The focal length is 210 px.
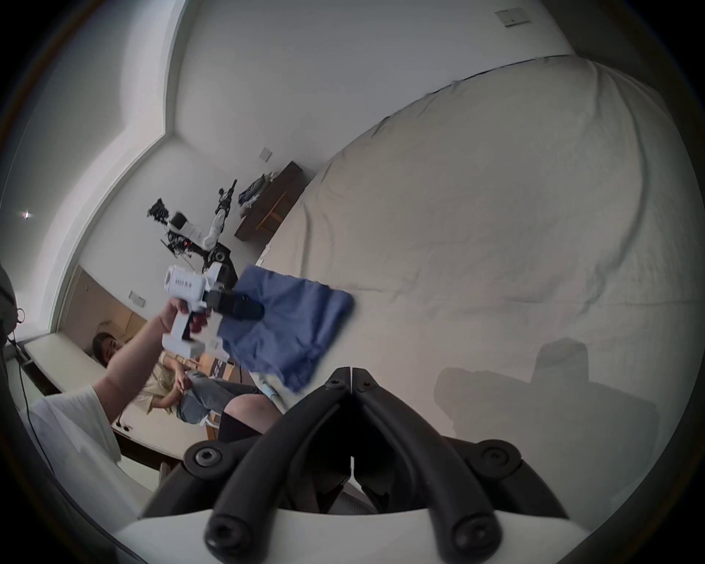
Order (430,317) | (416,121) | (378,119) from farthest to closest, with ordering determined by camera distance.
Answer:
(378,119) → (416,121) → (430,317)

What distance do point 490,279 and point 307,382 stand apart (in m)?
0.305

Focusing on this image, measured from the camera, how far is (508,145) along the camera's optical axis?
0.255 metres

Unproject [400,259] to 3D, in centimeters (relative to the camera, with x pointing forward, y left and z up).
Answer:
(32.0, -7.4, 3.7)

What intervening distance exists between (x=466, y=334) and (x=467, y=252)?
0.106 m

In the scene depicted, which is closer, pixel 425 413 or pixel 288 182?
pixel 425 413

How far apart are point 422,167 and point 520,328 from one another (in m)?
0.417

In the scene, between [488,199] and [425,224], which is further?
[425,224]

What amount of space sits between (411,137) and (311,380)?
76.3 cm

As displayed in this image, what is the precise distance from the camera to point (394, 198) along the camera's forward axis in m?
0.435

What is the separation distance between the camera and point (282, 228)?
1.175m

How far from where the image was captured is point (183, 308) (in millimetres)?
333

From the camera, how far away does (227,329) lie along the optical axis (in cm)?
37.1

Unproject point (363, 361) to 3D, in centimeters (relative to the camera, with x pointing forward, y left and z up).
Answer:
(26.4, -1.4, -10.6)

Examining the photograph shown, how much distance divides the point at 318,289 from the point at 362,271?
0.279 feet

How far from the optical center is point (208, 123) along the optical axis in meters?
1.347

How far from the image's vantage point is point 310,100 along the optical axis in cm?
106.3

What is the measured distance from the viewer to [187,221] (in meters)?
1.186

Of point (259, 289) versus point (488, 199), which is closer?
point (488, 199)

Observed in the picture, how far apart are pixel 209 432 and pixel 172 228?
2.882 meters

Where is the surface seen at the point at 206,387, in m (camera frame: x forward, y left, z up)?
(0.727, 0.676, -0.486)

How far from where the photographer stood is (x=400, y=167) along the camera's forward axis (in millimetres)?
506

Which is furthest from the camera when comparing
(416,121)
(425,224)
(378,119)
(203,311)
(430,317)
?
(378,119)
